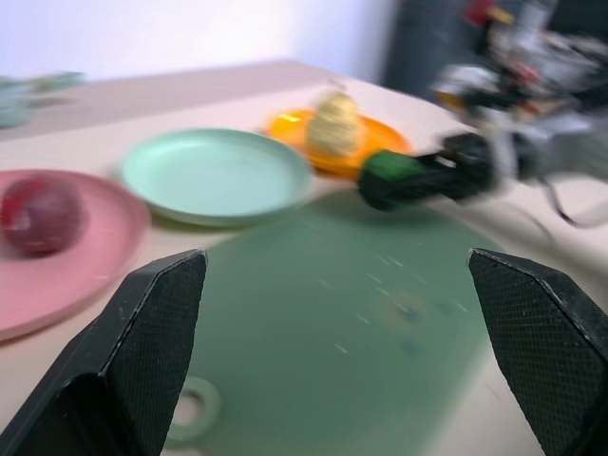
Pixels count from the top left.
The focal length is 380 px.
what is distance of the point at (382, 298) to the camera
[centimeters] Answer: From the viewpoint of this photo, the point at (382, 298) is 28.3 cm away.
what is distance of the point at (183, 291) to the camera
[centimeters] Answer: From the viewpoint of this photo, the point at (183, 291) is 8.5 cm away.
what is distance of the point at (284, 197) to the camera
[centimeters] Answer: From the viewpoint of this photo, the point at (284, 197) is 38.3 cm away.
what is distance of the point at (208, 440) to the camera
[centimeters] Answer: From the viewpoint of this photo, the point at (208, 440) is 18.3 cm away.
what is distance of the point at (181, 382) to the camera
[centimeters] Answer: From the viewpoint of this photo, the point at (181, 382) is 8.2 cm away.
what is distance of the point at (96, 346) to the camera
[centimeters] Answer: From the viewpoint of this photo, the point at (96, 346) is 6.0 cm away.
